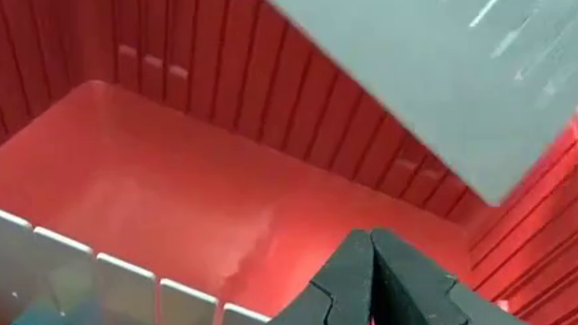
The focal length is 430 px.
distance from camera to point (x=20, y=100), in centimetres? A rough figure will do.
Looks like 43 centimetres.

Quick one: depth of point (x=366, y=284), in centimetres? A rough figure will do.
Maybe 7 centimetres.

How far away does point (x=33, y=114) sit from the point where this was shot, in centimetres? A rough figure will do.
Roughly 45 centimetres from the viewpoint.

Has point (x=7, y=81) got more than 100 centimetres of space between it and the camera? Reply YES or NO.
NO

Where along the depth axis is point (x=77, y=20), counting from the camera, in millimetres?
About 459 millimetres.

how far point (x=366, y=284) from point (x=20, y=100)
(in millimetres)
About 455 millimetres.

